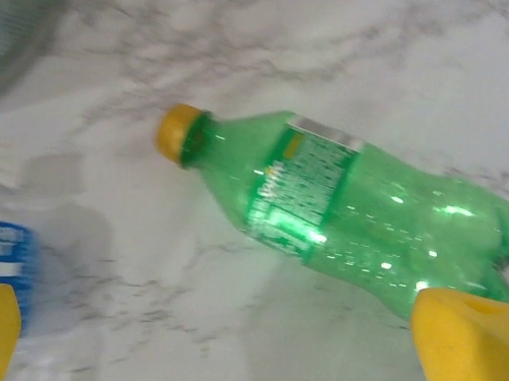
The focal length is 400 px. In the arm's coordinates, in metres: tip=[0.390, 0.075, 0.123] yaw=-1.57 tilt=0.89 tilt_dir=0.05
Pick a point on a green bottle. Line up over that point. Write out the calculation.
Green bottle: at (392, 229)
Spot straight below the gripper: (231, 329)
Offset right in the picture ≈ 0.063 m
Offset up in the picture ≈ 0.032 m
Picture right, in the arm's axes = (cos(yaw), sin(yaw)) = (cos(-1.57), sin(-1.57)) = (0.001, -1.000)
Picture up, in the arm's axes = (-sin(yaw), cos(yaw)) = (1.000, 0.001)
Move = offset right × picture right + offset up × picture up = 0.063 × (0.001, -1.000) + 0.032 × (1.000, 0.001) = (0.032, -0.063) m
Target = tip + move = (0.390, 0.075) + (0.032, -0.063) = (0.422, 0.012) m
Distance to move = √(0.032² + (-0.063)²) = 0.071 m
Already lined up (within 0.02 m)? 0.071 ≥ 0.02, so no
